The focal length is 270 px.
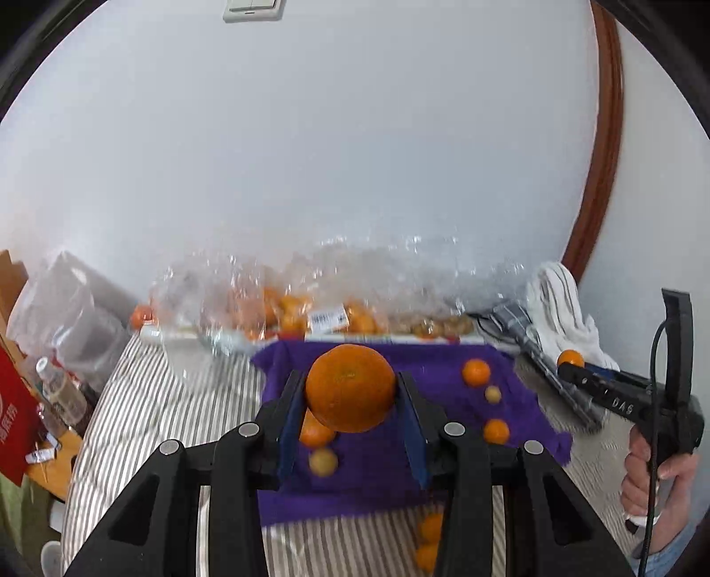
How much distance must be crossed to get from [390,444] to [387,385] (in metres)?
0.20

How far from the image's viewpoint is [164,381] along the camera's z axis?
0.903ft

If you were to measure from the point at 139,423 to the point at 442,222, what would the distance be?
557 millimetres

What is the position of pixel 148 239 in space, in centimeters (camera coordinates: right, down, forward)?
(-35.5, -11.7, 37.1)

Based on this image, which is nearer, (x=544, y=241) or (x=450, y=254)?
(x=450, y=254)

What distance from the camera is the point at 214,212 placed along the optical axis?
14.93 inches

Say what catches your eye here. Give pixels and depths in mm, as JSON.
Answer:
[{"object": "purple towel", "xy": [460, 405], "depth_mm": 322}, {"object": "striped bed cover", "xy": [155, 399], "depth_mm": 251}]

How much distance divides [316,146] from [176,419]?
0.41 m

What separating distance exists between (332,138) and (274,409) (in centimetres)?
40.1

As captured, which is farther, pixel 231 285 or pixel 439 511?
pixel 231 285

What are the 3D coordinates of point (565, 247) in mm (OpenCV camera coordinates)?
(589, -161, 564)

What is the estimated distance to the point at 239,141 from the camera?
333mm

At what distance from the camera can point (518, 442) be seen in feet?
0.87

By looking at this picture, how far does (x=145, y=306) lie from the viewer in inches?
13.02

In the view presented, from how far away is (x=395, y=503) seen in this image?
0.19 m

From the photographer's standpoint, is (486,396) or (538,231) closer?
(486,396)

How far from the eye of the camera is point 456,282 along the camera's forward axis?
432mm

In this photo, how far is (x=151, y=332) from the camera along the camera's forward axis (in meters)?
0.31
